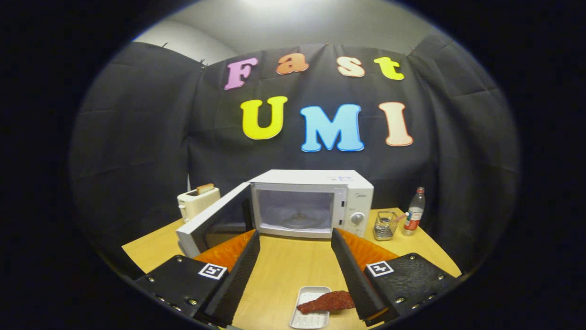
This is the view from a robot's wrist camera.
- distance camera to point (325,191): 42.9 centimetres
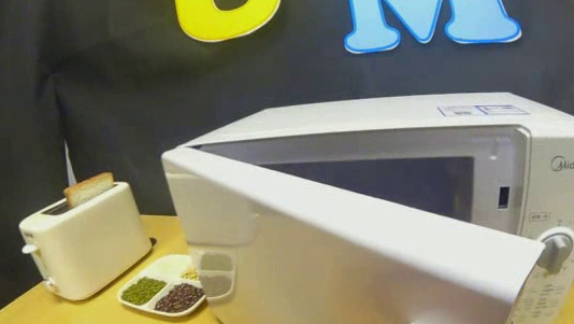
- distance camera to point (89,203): 49.3 centimetres
